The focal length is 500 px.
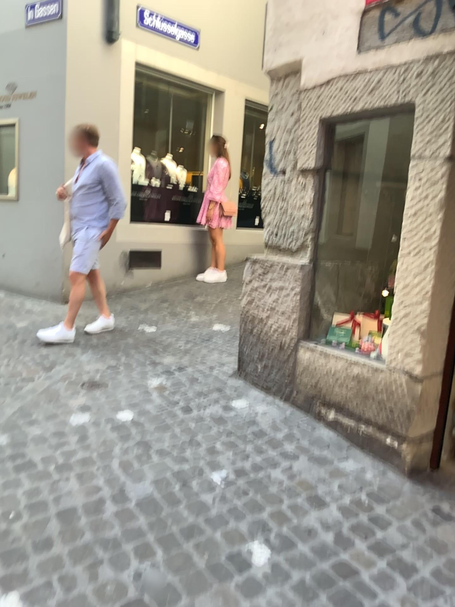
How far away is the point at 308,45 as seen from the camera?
2.79 metres

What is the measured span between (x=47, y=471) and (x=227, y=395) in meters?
1.22

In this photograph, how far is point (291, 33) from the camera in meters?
2.86

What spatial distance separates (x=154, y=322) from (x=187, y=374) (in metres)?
1.33

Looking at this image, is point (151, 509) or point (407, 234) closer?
point (151, 509)

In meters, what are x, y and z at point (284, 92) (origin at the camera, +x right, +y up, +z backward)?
(0.33, 1.25, -3.01)

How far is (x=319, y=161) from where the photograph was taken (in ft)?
9.39

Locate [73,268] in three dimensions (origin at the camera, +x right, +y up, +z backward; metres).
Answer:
(-1.26, 0.27, -4.08)

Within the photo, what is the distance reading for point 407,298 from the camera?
2375 millimetres

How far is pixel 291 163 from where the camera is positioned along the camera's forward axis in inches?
117

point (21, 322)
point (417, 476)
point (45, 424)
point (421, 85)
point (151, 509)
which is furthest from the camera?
point (21, 322)

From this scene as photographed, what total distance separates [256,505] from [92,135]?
3152 mm

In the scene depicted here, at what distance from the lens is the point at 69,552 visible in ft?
5.87

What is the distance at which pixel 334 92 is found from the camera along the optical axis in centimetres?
270

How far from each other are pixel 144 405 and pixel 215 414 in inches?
16.8

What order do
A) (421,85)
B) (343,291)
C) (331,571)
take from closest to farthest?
(331,571)
(421,85)
(343,291)

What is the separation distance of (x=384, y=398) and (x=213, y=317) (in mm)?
2577

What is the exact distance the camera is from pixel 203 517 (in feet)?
6.67

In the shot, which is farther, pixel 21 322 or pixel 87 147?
pixel 21 322

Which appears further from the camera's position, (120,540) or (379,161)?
(379,161)

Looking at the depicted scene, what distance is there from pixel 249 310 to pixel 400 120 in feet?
4.71

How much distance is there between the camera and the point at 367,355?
2.94 meters

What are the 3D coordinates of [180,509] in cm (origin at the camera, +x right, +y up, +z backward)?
(-20, -85, -206)
